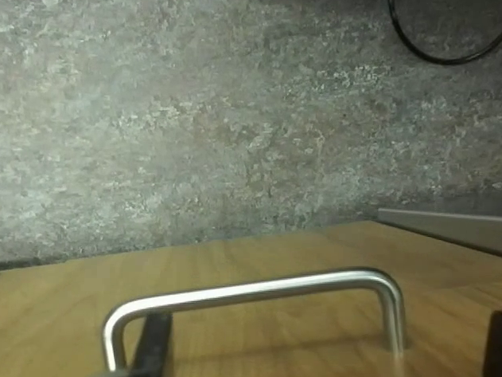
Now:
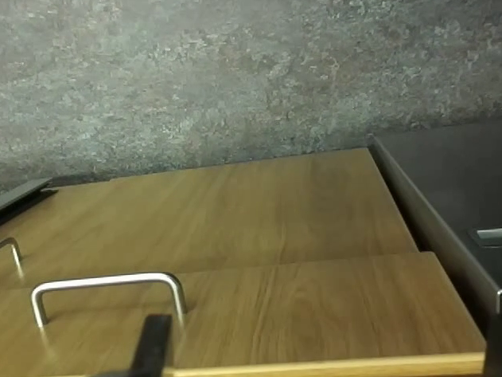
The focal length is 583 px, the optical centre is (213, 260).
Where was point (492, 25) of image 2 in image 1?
[477, 101]
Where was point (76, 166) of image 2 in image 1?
[16, 250]
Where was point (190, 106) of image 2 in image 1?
[159, 180]
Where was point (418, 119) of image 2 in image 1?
[409, 195]
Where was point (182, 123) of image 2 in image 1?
[149, 200]
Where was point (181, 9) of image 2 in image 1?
[151, 74]
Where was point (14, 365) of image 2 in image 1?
out of view
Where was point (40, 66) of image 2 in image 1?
out of view
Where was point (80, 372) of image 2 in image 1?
out of view
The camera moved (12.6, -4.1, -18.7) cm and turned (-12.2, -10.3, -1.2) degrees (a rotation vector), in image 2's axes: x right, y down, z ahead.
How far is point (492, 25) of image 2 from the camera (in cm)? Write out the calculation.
In image 1: (477, 101)
Lens distortion: small
With the camera's turn undone = (477, 101) rotated by (12.2, 10.3, 1.2) degrees = (655, -63)
Shift in x = 655 − 492 = 163 px
Pixels from centre = 655 − 213 = 442 px
Depth = (focal length × move right − pixels from centre × move ahead) / shift = (583 × 12.6 − 442 × (-18.7)) / 163 = (7345.8 − (-8265.4)) / 163 = 15611.2 / 163 = 95.8 cm
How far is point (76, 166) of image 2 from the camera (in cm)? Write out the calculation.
In image 1: (16, 250)
Lens distortion: small
With the camera's turn undone = (16, 250) rotated by (12.2, 10.3, 1.2) degrees = (125, 123)
Shift in x = 125 − 76 = 49 px
Pixels from centre = 125 − 213 = -88 px
Depth = (focal length × move right − pixels from centre × move ahead) / shift = (583 × 12.6 − (-88) × (-18.7)) / 49 = (7345.8 − 1645.6) / 49 = 5700.2 / 49 = 116.3 cm
